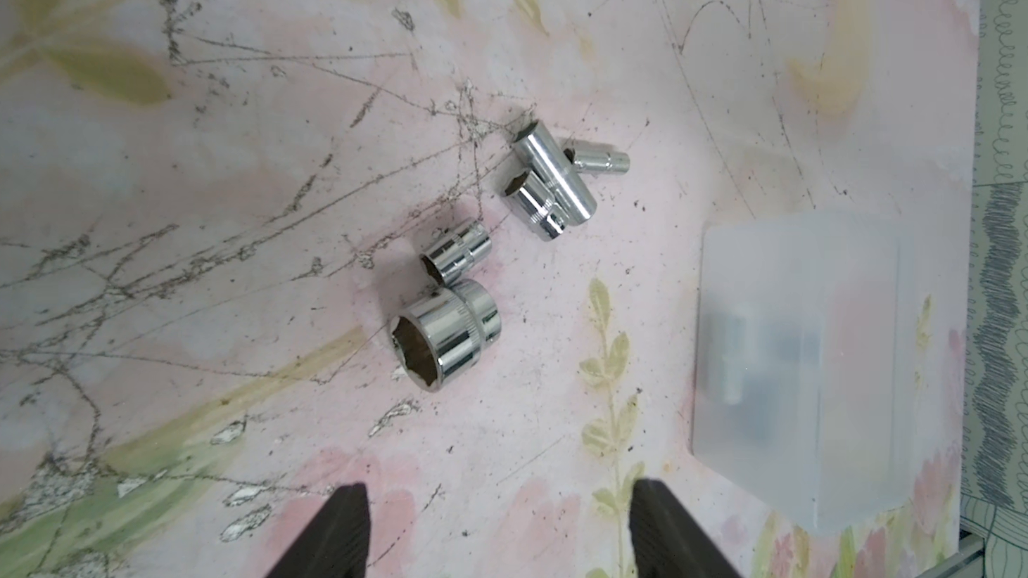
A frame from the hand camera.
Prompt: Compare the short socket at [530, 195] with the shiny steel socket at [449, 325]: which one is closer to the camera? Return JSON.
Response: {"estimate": "shiny steel socket"}

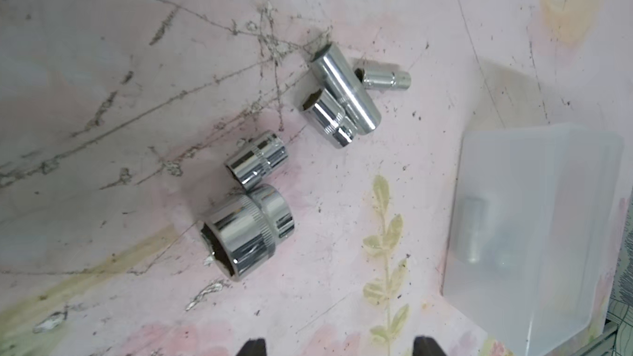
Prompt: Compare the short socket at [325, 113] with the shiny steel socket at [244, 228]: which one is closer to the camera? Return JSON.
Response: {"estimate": "shiny steel socket"}

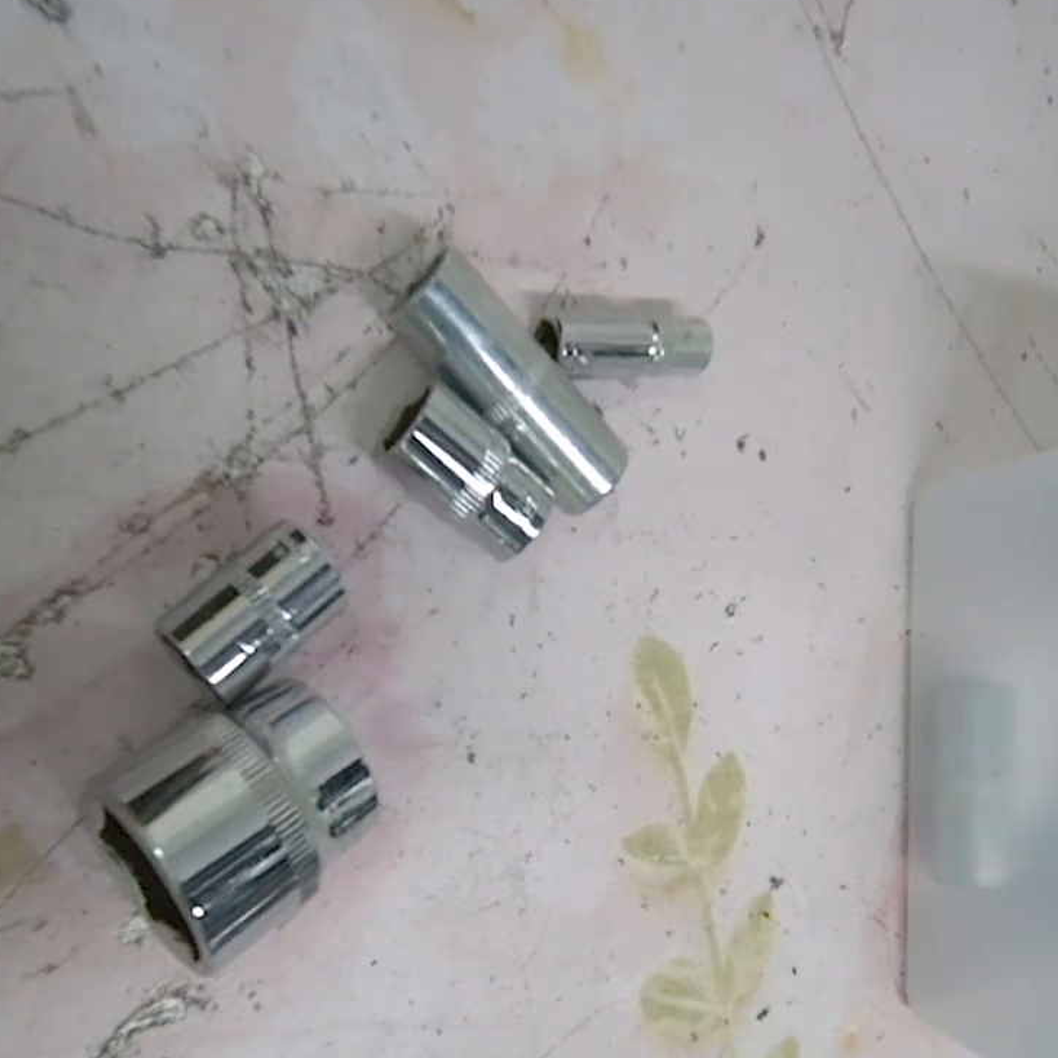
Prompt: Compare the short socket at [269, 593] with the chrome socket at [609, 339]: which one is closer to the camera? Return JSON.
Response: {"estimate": "short socket"}

